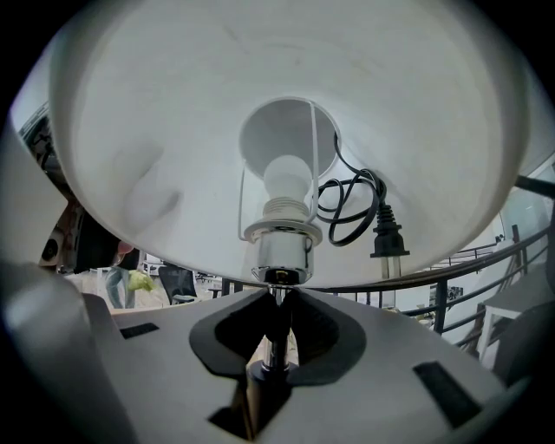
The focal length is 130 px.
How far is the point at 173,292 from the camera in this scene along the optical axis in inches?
46.65

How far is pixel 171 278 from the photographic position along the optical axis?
1.270 meters

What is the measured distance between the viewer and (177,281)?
1333 millimetres
